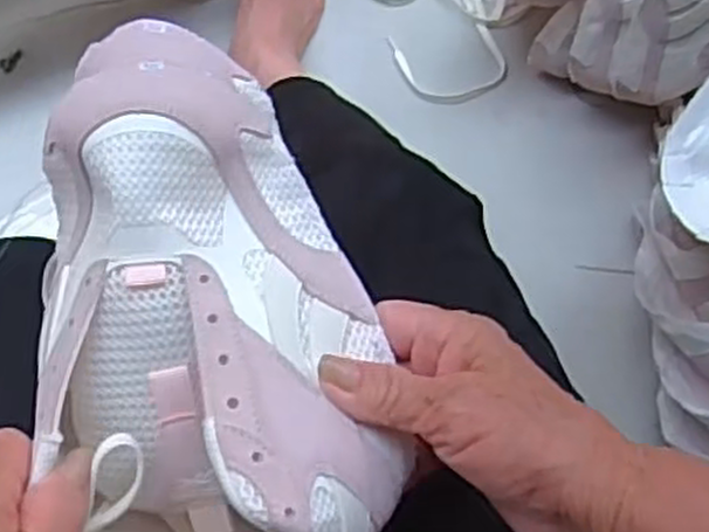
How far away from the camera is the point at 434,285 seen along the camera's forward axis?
44.4 centimetres

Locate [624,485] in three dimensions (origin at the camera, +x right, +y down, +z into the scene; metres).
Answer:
(0.089, 0.072, 0.310)

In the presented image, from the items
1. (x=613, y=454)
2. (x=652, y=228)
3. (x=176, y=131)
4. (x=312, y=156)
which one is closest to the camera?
(x=613, y=454)

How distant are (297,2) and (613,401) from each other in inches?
17.88

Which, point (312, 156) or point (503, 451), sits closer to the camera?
point (503, 451)

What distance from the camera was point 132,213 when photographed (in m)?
0.342

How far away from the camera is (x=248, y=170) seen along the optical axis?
1.205 ft

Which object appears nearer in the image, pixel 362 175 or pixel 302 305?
pixel 302 305

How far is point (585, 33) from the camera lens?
2.482 ft

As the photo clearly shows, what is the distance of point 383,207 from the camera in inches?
18.20

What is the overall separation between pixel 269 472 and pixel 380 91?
58.6cm

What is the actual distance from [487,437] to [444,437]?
0.016 metres

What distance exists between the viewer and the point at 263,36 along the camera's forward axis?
2.542ft

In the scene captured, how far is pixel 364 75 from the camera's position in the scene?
85.5 cm

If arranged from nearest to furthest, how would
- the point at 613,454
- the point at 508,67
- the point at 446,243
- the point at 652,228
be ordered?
the point at 613,454, the point at 446,243, the point at 652,228, the point at 508,67

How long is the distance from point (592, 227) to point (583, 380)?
5.17 inches

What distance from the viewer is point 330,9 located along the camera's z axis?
2.872 feet

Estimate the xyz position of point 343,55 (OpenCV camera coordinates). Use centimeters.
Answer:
(-1.1, -20.4, 86.2)

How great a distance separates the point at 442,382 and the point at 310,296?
66 millimetres

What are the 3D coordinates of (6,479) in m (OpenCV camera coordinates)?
(-0.119, 0.072, 0.308)

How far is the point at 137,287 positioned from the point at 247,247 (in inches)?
1.83

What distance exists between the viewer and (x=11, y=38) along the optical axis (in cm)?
80.1

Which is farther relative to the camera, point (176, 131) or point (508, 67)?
point (508, 67)
